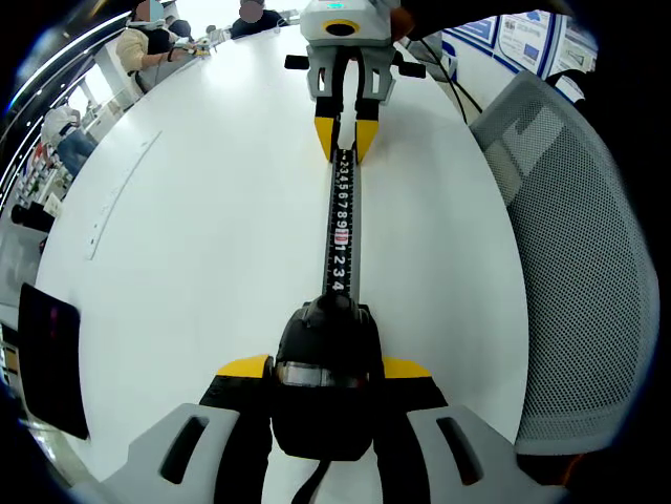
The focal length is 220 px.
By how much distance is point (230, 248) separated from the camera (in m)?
0.194

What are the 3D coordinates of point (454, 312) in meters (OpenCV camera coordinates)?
(0.105, 0.049, 0.165)

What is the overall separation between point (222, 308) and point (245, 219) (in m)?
0.087

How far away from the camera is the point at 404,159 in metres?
0.230

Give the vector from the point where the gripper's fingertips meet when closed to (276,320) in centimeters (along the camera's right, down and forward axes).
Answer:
(-4.7, -0.7, 5.3)

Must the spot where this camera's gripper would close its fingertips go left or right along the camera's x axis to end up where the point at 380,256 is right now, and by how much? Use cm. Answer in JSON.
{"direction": "right", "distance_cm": 3.8}

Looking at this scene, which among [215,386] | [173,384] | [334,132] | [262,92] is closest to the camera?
[215,386]

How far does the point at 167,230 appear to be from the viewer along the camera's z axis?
207 millimetres

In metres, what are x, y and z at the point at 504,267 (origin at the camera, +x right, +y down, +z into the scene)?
(0.177, 0.012, 0.175)

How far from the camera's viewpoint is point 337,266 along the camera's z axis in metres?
0.179

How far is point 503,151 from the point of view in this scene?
223 millimetres

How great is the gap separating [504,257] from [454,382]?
0.440ft

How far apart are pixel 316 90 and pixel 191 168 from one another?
0.197 m

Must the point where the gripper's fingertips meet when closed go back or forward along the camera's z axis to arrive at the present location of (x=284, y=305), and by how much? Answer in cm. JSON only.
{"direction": "forward", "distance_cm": 5.7}

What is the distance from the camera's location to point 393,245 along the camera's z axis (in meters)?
0.190

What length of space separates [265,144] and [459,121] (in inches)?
11.85

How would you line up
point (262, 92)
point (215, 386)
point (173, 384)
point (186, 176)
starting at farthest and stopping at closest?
point (262, 92) > point (186, 176) > point (173, 384) > point (215, 386)

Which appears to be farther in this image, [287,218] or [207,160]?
[207,160]

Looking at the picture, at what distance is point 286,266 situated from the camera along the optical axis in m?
0.185

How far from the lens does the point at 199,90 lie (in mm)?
398

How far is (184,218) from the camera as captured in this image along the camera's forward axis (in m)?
0.212

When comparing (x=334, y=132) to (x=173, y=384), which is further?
(x=334, y=132)

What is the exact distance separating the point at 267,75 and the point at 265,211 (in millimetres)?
420

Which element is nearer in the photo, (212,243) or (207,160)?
(212,243)

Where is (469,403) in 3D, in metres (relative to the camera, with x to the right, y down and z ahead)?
(0.120, 0.129, 0.133)

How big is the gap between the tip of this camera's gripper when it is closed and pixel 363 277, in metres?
0.080

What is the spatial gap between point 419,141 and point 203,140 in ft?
1.045
